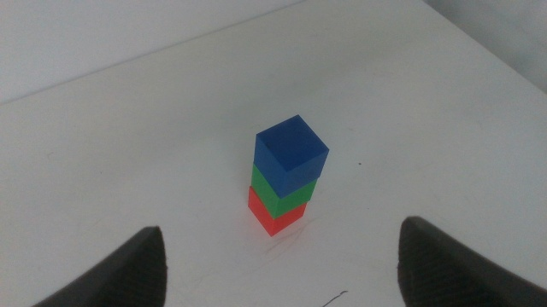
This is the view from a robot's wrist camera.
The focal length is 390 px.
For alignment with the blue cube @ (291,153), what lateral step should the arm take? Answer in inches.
right 0.5 in

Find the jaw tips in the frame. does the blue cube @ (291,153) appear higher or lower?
higher

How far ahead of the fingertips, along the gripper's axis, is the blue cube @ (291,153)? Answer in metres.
0.227 m

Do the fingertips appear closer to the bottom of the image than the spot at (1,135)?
yes

